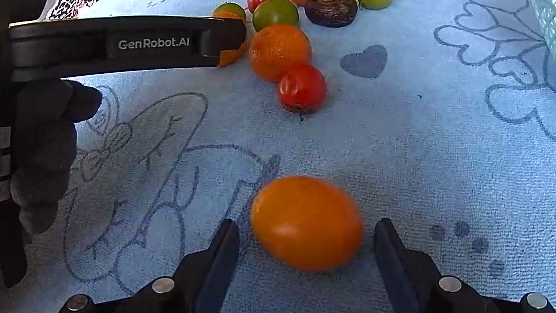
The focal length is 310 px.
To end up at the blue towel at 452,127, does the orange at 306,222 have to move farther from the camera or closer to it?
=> Farther.
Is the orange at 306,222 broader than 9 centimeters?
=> No.
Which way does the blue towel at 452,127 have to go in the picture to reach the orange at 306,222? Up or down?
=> Down.
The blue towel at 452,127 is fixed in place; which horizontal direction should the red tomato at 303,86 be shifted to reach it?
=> Right.
